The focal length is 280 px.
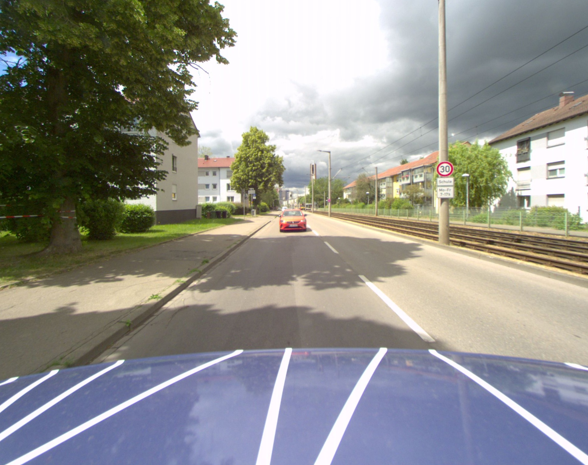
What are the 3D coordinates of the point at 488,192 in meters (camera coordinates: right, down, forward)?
(18.76, -3.91, 27.25)

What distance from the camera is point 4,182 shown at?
585 centimetres

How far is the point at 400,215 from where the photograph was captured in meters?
38.6

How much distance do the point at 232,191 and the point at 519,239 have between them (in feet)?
157

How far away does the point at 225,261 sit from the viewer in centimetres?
916

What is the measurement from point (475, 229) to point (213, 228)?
17.7 m

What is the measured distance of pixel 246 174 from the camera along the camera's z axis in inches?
1916

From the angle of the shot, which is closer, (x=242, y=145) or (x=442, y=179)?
(x=442, y=179)

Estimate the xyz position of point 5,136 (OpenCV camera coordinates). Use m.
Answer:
(-6.17, -2.06, 5.72)

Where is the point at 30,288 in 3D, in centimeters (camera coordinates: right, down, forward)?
(-515, 108, 550)

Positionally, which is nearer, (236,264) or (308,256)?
(236,264)

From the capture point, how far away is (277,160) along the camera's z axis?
51268mm

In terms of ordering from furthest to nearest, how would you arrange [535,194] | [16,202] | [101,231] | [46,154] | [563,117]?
[535,194]
[563,117]
[101,231]
[16,202]
[46,154]

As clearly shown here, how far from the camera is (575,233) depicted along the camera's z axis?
42.2 feet

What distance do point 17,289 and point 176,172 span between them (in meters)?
20.7

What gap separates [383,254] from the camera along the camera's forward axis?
971 centimetres

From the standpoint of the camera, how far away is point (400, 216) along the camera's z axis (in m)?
32.8

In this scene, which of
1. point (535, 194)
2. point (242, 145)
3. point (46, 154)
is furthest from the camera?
point (242, 145)

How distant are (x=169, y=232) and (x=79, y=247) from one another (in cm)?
825

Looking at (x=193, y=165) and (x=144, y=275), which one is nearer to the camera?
(x=144, y=275)

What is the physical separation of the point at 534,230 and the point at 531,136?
15.3 metres

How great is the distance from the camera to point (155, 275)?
6.86 metres

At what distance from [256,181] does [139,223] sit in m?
34.7
